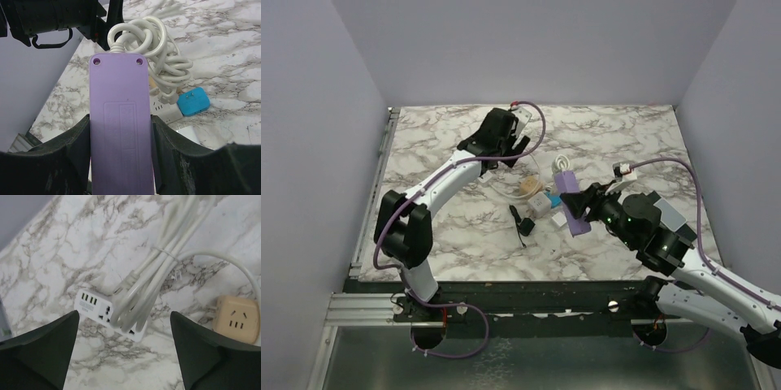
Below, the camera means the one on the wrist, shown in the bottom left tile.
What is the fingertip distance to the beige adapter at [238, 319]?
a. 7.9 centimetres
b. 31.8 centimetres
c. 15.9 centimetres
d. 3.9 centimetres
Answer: c
